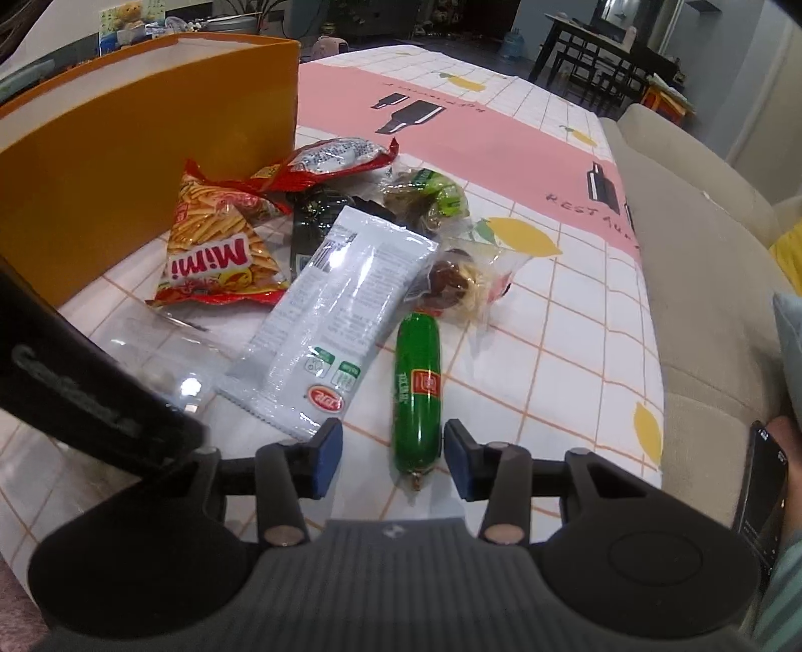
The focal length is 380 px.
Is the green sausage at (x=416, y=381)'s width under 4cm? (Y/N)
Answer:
Y
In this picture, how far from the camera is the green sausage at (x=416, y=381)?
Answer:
16.8cm
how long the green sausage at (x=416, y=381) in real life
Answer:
8.7cm
